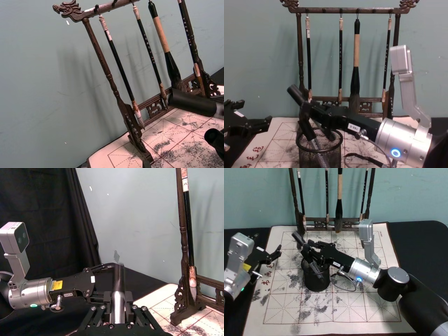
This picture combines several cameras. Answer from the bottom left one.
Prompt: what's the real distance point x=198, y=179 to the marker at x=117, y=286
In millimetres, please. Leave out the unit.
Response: 325

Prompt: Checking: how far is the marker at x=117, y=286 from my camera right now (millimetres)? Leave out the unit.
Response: 164

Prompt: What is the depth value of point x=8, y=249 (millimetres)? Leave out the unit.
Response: 216

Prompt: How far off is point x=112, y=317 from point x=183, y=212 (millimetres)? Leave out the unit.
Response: 221

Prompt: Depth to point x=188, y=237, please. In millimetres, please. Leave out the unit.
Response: 253

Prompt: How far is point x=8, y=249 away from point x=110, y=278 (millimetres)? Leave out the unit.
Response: 446

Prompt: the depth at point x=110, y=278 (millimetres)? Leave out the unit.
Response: 614

